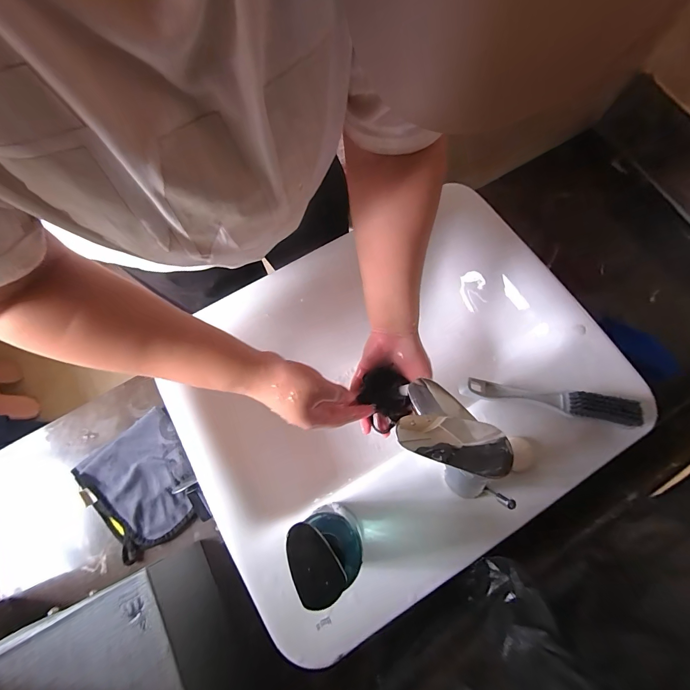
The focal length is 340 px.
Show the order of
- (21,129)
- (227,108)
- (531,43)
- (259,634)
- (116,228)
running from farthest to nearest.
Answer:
(531,43) > (259,634) > (116,228) > (227,108) > (21,129)

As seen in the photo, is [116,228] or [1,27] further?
[116,228]

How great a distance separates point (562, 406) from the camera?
419 millimetres

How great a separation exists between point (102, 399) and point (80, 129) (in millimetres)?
505

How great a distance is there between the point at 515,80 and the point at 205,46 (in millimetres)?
808

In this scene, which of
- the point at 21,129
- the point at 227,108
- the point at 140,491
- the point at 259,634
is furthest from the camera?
the point at 140,491

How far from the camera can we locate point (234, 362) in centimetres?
35.1

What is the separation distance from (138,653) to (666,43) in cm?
110.1

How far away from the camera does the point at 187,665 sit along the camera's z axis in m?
0.341

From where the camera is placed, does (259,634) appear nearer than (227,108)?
No

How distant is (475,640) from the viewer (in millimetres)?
314

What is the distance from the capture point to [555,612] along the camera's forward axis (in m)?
0.256

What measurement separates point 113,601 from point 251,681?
0.621ft

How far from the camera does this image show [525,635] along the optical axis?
0.266m

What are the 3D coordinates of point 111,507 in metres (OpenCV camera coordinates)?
(-0.328, 0.229, 0.484)

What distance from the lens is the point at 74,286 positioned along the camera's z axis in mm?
298

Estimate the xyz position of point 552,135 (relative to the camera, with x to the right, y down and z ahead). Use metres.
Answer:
(0.450, -0.454, 0.745)

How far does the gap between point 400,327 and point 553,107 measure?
0.664 meters

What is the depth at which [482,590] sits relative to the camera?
0.367m

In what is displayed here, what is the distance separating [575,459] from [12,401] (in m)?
1.665

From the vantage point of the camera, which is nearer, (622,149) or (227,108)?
(227,108)

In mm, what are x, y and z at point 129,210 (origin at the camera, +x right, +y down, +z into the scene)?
(-136, -85, 217)

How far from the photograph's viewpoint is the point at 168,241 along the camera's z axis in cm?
25.6
